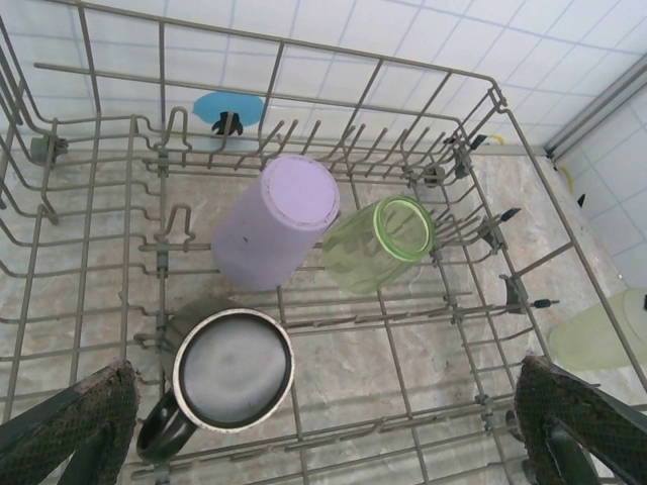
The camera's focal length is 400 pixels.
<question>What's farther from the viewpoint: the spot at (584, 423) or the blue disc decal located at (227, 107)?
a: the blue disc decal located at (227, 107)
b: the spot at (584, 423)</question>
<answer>a</answer>
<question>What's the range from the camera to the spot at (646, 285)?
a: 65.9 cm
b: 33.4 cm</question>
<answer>a</answer>
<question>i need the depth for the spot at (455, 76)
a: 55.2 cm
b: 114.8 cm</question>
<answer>a</answer>
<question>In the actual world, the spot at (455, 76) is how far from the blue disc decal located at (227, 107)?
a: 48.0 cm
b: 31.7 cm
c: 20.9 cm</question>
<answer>b</answer>
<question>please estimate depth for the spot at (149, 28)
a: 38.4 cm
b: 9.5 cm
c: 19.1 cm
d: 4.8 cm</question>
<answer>a</answer>
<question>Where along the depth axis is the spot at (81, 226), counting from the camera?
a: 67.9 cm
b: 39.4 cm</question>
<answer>b</answer>
